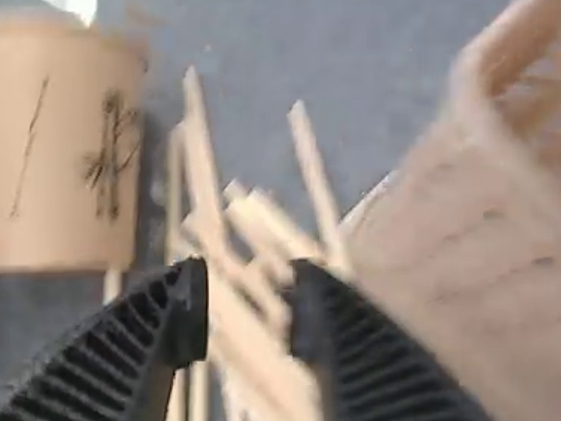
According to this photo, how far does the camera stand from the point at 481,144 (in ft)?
0.47

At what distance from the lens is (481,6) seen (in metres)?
0.33

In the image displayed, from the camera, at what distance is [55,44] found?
0.776 ft

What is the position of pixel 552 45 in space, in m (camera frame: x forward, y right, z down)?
(0.202, 0.080, -0.048)

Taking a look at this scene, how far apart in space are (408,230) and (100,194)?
0.361ft

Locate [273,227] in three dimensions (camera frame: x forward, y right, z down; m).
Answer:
(0.290, -0.003, 0.007)

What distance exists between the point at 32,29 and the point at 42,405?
17.8 centimetres

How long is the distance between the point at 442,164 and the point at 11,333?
0.19 m

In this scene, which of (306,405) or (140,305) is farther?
(306,405)

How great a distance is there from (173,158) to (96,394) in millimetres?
205

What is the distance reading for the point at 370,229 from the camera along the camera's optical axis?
25.4 cm

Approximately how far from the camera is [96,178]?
0.796ft

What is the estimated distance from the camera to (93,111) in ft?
0.80

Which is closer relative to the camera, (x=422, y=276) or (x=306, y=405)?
(x=422, y=276)

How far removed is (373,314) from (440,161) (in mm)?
62

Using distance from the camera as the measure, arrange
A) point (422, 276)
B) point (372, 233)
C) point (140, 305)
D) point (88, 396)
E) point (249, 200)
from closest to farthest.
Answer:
point (88, 396), point (140, 305), point (422, 276), point (372, 233), point (249, 200)

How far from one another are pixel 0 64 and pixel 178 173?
88 millimetres

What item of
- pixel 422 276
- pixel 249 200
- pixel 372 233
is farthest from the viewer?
pixel 249 200

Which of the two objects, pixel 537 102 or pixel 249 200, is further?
pixel 249 200

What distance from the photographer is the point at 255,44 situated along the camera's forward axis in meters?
0.31

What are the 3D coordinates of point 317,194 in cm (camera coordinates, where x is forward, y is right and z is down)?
(29.8, 1.6, -0.7)

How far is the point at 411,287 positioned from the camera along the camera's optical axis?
0.766 ft

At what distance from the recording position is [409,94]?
0.32 metres
